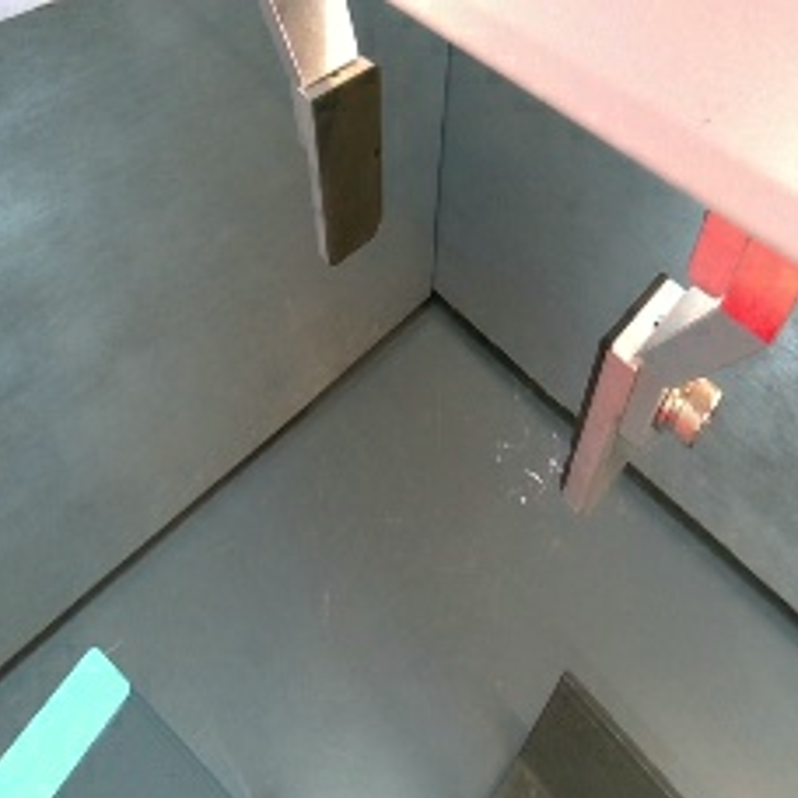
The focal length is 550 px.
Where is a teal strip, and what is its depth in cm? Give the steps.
Pixel: (54, 764)
Opposite edges: (12, 746), (60, 782)
Apparent size = √((60 − 12)² + (782 − 746)²) = 60 px
Actual size ≈ 1.4 cm
Depth = focal length × actual size / apparent size = 550 × 1.4 / 60 = 12.8 cm
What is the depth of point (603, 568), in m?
0.315
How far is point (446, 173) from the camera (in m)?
0.412
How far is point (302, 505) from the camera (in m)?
0.336
